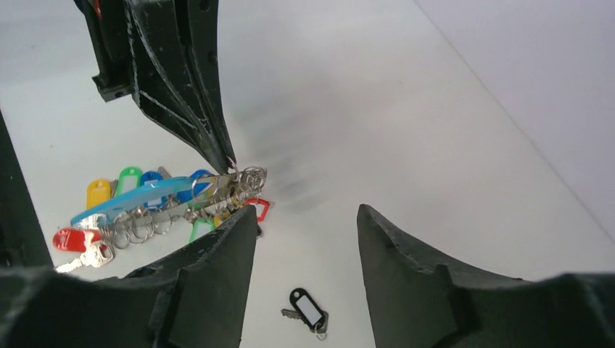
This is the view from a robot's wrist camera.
If this photo were flipped vertically, which side of the separate black-tagged key at pixel x=304, y=304 would the yellow tag at pixel x=98, y=188 appear on, left or right?
[A] left [B] right
-> A
If the separate black-tagged key at pixel x=304, y=304 were packed so it is in the same image column as the red key at pixel x=73, y=239, would that mean pushing it right?
[A] yes [B] no
-> B
